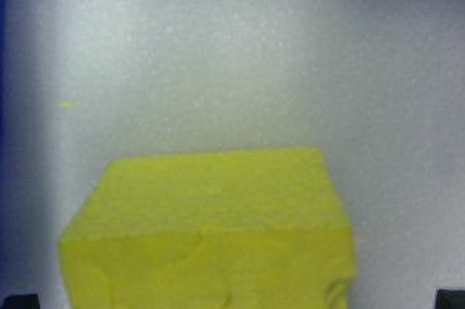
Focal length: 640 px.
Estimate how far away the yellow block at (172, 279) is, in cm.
13.0
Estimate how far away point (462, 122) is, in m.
0.177
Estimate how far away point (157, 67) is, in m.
0.182
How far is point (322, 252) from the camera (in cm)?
12.9
